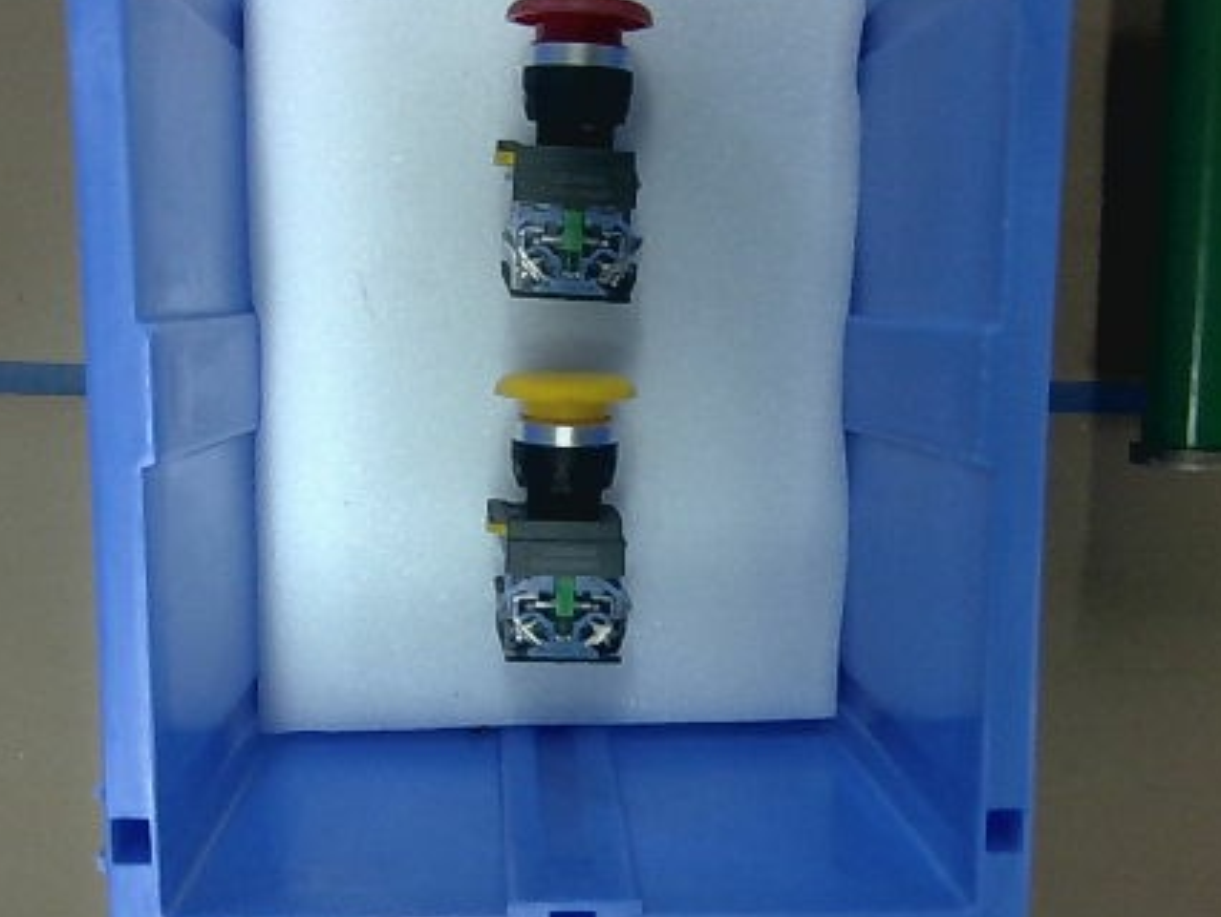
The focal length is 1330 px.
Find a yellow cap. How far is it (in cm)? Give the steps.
Position in the image: (554, 396)
Edges: (505, 396), (631, 396)
Size in the image = 631 − 505 = 126 px
Real size ≈ 3.4 cm
Depth = focal length × real size / size in the image = 1330 × 3.4 / 126 = 35.9 cm
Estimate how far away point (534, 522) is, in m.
0.358
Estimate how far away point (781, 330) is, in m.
0.384
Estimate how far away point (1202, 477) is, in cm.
42.8
